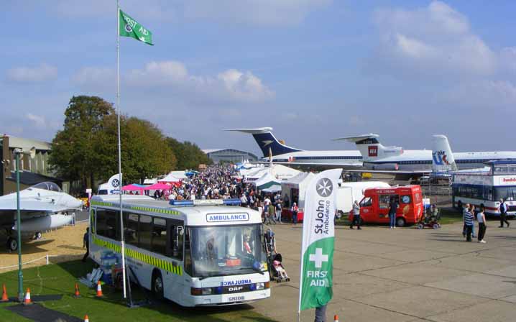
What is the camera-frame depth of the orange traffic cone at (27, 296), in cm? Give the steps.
Edge pixels: (27, 287), (27, 304)
Real size across the view ~ 38.0 cm
Apparent size = 304 - 287 = 17 px
Focal length ~ 480 px
Depth = focal length * real size / apparent size = 480 * 38.0 / 17 = 1072.9 cm
